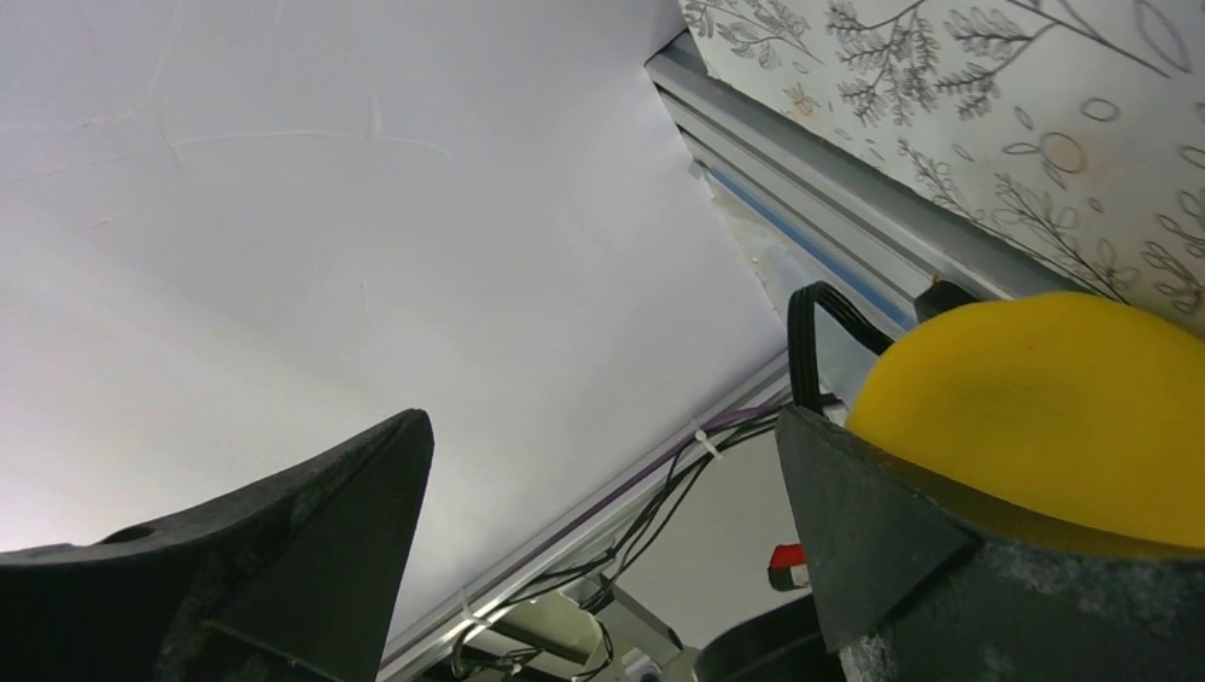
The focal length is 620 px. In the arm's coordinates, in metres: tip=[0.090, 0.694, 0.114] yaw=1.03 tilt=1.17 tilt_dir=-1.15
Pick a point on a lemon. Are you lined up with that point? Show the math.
Lemon: pixel (1035, 397)
Spot straight below the gripper: (967, 162)
Error right in the picture ≈ 0.034 m
Error up in the picture ≈ 0.037 m, after correcting for the viewing angle (in raw pixels, the point is below the landing spot)
Picture right, in the arm's axes = (cos(yaw), sin(yaw)) = (cos(1.03), sin(1.03)) = (0.515, 0.857)
Picture up, in the arm's axes = (-sin(yaw), cos(yaw)) = (-0.857, 0.515)
Move = error right · picture right + error up · picture up = 0.034 · (0.515, 0.857) + 0.037 · (-0.857, 0.515) = (-0.014, 0.048) m
Goal = tip + move = (0.090, 0.694) + (-0.014, 0.048) = (0.076, 0.742) m
Length of the move = √((-0.014)² + 0.048²) = 0.050 m
Lined up (within 0.02 m)? 0.050 ≥ 0.02, so no
